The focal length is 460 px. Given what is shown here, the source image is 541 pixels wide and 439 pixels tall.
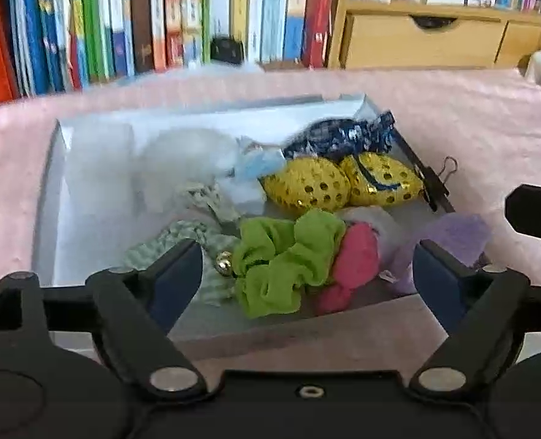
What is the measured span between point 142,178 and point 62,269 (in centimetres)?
9.1

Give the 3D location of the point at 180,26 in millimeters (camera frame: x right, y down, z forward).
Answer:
(-105, -215, 479)

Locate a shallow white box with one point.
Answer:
[62,148]

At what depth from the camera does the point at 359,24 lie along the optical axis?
476 mm

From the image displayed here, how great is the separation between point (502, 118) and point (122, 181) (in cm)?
41.7

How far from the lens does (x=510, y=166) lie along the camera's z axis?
0.416 m

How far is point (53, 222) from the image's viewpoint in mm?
316

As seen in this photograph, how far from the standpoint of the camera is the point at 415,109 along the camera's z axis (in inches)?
18.76

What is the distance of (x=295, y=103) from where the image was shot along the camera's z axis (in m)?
0.417

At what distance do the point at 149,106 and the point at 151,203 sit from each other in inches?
6.39

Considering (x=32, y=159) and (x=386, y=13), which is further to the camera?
(x=386, y=13)

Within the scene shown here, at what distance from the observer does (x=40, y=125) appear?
40.7 cm

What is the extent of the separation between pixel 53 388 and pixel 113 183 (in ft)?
0.864

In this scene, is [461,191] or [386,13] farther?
[386,13]

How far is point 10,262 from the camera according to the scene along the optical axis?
29.9 centimetres

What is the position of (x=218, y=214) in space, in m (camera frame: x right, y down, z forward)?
(-0.032, -0.002, 0.281)

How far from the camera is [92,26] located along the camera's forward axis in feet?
1.435

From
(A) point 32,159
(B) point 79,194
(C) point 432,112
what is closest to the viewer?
(B) point 79,194
